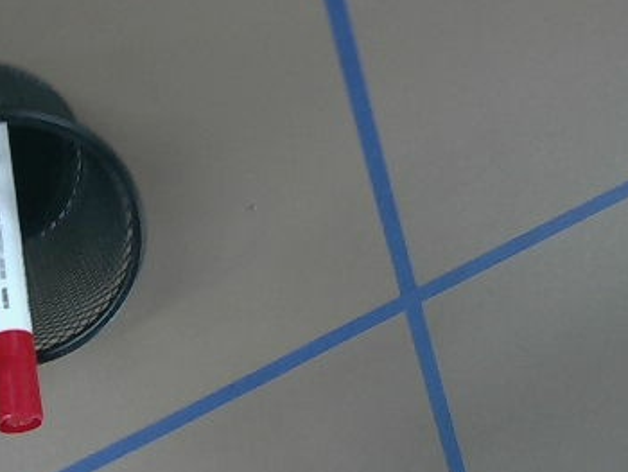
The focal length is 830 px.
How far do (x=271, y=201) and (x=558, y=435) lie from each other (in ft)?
0.845

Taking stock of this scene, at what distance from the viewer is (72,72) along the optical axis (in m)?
0.383

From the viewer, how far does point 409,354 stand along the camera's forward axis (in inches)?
19.55

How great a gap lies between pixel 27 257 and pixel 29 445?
109mm

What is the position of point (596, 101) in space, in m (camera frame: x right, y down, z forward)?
(0.162, -0.078, 0.504)

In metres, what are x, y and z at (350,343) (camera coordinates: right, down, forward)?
(0.021, 0.061, 0.480)

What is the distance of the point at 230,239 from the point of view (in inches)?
17.17

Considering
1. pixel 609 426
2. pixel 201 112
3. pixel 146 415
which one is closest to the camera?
pixel 201 112

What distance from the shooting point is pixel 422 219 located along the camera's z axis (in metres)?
0.478

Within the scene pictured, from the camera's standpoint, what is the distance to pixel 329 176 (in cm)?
45.0

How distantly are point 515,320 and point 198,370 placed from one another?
199 millimetres

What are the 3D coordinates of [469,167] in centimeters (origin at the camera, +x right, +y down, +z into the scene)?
(8.6, -3.8, 48.2)

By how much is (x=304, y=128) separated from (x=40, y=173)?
5.46 inches

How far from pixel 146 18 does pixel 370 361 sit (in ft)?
0.754

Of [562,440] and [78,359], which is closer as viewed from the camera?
[78,359]

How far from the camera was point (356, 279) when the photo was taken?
1.546ft

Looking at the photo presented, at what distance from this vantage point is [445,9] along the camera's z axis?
0.454 m

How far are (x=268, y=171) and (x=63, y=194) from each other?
109mm

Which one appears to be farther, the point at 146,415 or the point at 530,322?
the point at 530,322

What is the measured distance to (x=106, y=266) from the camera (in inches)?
14.40

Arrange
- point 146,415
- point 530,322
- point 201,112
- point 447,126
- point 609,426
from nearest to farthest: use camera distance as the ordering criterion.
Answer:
point 201,112 < point 146,415 < point 447,126 < point 530,322 < point 609,426

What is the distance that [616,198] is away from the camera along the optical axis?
0.526 m

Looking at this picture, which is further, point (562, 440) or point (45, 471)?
point (562, 440)
